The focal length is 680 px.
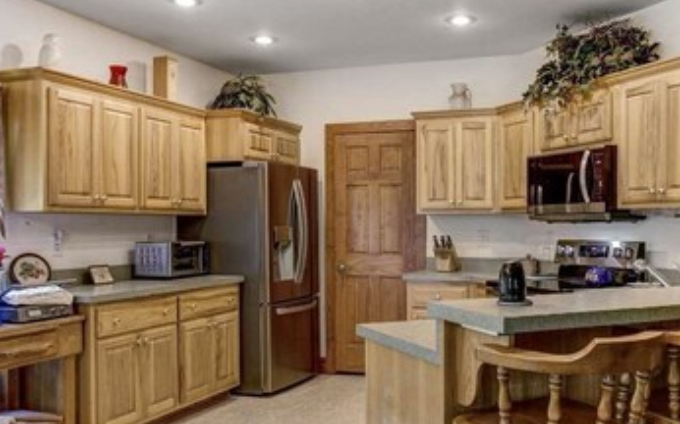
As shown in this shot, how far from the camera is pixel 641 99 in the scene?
377 cm

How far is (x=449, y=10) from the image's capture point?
431cm

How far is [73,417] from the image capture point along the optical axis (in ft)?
12.5

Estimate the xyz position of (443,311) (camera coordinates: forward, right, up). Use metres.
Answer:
(1.90, 0.30, -0.28)

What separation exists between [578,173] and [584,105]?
0.46 m

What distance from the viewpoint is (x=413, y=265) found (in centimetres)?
566

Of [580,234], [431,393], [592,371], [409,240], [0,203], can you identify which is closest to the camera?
[592,371]

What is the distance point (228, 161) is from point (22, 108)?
1.60 meters

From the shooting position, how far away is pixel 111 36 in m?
4.94

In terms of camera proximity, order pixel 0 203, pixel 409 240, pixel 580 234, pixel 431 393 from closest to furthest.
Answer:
pixel 431 393, pixel 0 203, pixel 580 234, pixel 409 240

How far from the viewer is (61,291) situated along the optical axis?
3.80 meters

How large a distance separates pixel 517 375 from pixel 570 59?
2889 mm

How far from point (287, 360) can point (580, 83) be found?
2991 mm

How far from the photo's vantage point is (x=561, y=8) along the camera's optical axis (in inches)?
165

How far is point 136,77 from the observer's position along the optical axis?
5161 millimetres

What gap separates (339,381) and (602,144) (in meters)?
2.85

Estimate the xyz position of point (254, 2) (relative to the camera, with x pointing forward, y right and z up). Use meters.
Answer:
(4.27, -0.50, 1.27)

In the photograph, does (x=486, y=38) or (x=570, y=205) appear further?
(x=486, y=38)

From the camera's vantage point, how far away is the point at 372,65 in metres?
5.85

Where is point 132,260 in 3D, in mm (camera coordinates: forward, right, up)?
(5065, -1474, -355)

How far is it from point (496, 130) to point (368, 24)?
1.25 m

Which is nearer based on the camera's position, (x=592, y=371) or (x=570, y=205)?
(x=592, y=371)

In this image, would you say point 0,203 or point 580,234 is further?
point 580,234
